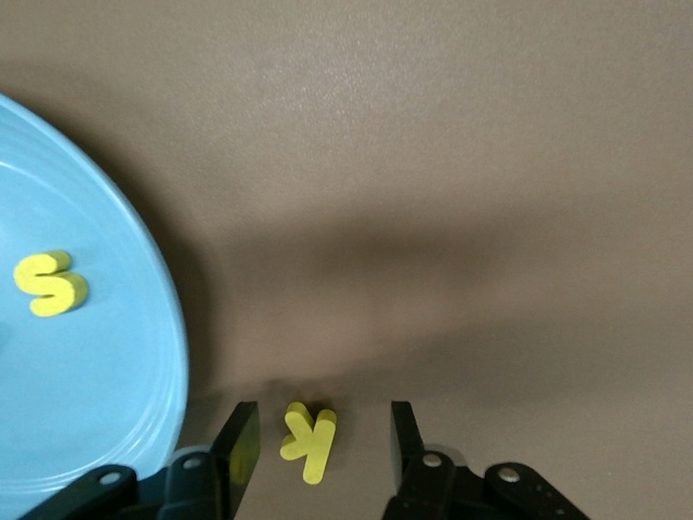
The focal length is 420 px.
> If the jaws kept going straight ahead, would they pass within 4.6 cm of the blue plate at [94, 374]?
no
> fingertips to the blue plate at [94, 374], forward component along the gripper's axis only? Give it in cm. Tell me briefly.
Estimated 1.3 cm.
